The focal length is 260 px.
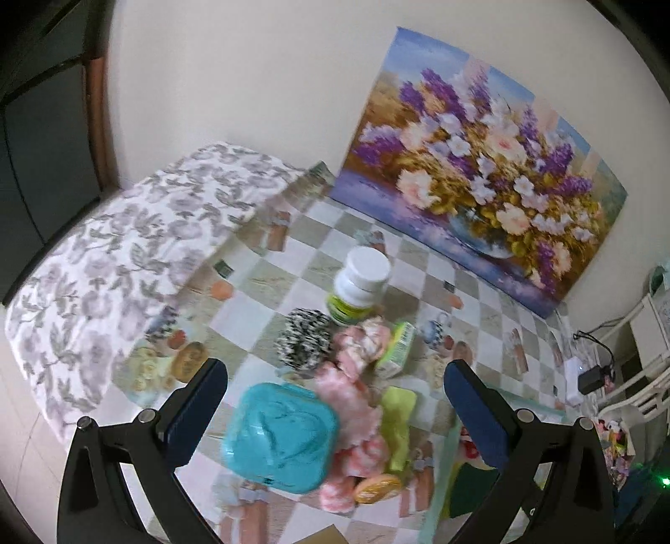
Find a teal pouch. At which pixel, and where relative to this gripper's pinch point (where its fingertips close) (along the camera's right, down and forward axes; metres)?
(282, 437), offset (-0.038, 0.077, 0.034)

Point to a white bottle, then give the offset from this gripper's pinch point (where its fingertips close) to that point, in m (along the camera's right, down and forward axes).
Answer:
(356, 290), offset (0.025, -0.032, 0.151)

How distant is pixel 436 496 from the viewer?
0.704ft

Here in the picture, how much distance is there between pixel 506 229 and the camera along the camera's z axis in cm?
42.0

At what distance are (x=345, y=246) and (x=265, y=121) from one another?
40.4 cm

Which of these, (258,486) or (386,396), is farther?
(386,396)

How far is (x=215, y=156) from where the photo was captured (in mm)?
526

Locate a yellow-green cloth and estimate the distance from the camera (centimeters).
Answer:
[398, 423], 25.6 centimeters

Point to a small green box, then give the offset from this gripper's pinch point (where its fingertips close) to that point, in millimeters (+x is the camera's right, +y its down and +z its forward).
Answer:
[397, 350], offset (73, 37, 155)

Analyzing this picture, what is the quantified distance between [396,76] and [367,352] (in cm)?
46.2

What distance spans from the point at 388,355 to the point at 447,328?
156mm

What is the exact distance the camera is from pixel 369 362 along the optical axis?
0.29 metres

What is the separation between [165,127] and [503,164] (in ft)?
3.25

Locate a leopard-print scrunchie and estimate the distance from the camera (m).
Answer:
(302,344), 0.265 m

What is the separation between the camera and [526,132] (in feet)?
1.00

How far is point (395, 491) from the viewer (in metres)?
0.20

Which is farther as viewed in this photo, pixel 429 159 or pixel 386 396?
pixel 429 159

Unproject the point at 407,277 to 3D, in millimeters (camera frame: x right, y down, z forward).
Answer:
(126, -17, 428)

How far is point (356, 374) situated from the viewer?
10.50 inches

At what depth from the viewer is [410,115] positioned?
14.64 inches

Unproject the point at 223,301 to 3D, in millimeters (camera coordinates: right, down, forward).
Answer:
(-143, 18, 311)

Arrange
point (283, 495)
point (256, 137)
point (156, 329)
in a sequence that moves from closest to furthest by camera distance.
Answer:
point (283, 495) → point (156, 329) → point (256, 137)
